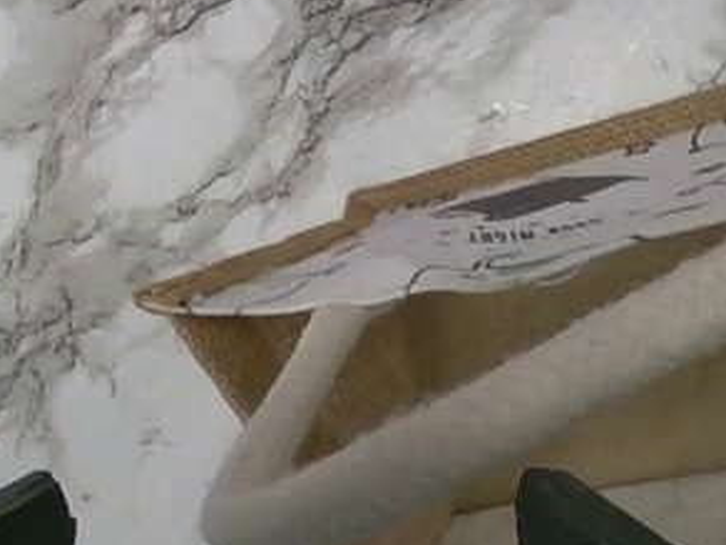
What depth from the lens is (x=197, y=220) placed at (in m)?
0.398

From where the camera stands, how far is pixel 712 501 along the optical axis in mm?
327

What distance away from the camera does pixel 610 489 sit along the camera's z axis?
1.155 ft

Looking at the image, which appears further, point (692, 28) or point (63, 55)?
point (63, 55)

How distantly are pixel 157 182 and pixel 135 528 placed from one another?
158 millimetres

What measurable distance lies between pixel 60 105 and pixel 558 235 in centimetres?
26.3

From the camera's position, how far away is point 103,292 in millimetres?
419

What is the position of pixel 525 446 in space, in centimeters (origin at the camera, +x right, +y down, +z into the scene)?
(1.8, 2.0, 10.8)

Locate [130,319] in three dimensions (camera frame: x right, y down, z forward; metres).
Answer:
(-0.100, 0.021, 0.416)

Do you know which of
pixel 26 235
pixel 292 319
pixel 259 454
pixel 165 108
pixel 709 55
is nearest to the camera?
pixel 259 454

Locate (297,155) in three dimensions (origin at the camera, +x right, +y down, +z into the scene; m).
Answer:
(-0.025, -0.044, 0.379)

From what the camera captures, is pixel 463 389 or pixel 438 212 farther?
pixel 438 212

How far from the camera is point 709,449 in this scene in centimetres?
34.2

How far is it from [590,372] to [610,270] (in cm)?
24.2

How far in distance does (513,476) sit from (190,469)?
14.3 centimetres

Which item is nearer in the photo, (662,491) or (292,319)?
(292,319)

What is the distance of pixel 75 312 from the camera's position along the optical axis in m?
0.425

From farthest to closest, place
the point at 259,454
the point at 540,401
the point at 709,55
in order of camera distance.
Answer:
the point at 709,55
the point at 259,454
the point at 540,401

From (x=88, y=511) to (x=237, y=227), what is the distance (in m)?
0.158

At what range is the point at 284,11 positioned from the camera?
0.371m

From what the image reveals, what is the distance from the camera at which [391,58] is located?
36.1cm

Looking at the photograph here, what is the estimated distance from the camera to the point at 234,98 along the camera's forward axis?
1.260 feet

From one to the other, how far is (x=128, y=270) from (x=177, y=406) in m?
0.062
